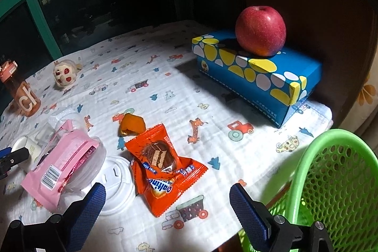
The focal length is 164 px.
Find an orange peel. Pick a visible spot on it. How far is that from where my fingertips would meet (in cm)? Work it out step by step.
Where the fingertips would meet: pixel (168, 185), depth: about 12.9 cm
Orange peel: pixel (131, 124), depth: about 26.3 cm
Forward = object depth - fingertip depth = 26.3 - 12.9 = 13.4 cm
Right of the fingertips: about -6.0 cm
Down from the fingertips: about -6.1 cm
Total distance = sqrt(forward^2 + right^2 + down^2) = sqrt(13.4^2 + (-6.0)^2 + (-6.1)^2) = 15.9 cm
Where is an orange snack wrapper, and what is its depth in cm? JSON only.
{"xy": [163, 164], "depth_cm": 20.4}
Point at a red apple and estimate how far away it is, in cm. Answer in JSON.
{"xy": [260, 30], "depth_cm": 16.1}
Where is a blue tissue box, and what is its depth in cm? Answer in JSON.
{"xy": [259, 74], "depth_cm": 19.1}
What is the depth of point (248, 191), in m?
0.173
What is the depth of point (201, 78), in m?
0.330
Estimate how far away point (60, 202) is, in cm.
16.9
